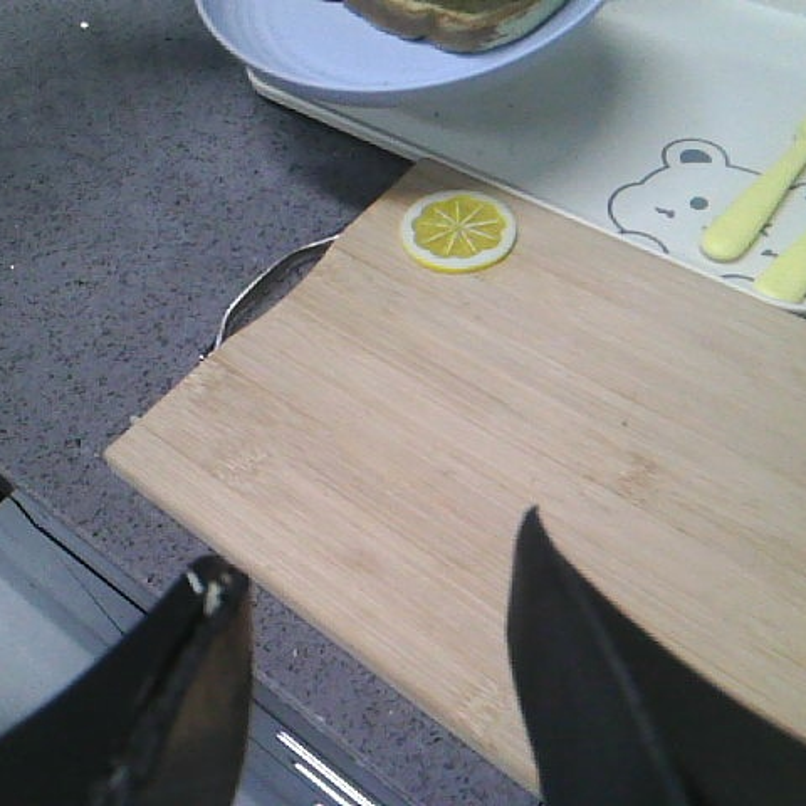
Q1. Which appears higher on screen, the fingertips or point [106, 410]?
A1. Point [106, 410]

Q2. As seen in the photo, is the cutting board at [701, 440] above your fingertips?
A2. Yes

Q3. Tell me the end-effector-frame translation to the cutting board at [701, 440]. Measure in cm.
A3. 13.6 centimeters to the right; 7.0 centimeters down; 21.4 centimeters forward

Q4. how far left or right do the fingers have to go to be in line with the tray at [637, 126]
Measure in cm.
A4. 15.7 centimeters to the right

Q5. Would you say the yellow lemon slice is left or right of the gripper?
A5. Right

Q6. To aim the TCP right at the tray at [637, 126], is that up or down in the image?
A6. Up

